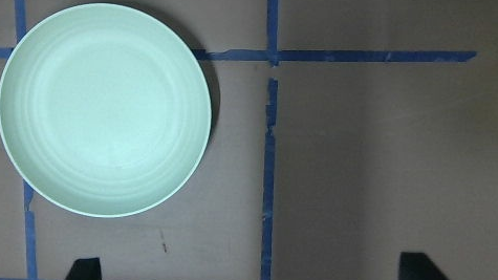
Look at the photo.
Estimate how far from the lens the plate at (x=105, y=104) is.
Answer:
46.9 cm.
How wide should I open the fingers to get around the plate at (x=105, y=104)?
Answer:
19.8 cm.
